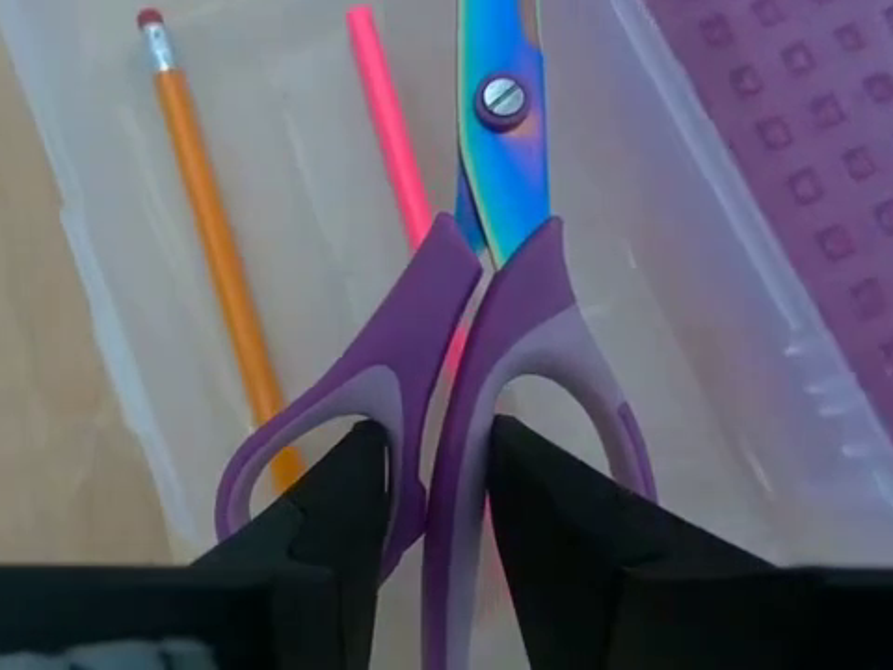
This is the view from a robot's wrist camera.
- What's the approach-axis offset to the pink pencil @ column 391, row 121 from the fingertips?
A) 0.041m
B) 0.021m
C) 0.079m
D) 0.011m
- C)
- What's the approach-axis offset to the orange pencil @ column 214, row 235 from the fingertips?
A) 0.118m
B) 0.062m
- B)
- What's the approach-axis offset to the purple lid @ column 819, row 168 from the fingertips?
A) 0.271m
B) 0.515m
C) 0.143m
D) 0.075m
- D)
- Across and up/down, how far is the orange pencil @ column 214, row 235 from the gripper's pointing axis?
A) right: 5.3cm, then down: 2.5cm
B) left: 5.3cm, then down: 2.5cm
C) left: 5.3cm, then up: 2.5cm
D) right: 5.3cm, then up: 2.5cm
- C)
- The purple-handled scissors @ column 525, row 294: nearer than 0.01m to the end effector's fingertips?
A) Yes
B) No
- B)
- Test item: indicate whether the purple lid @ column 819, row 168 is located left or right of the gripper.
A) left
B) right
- B)
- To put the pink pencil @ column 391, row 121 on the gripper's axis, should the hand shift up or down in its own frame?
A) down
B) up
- B)
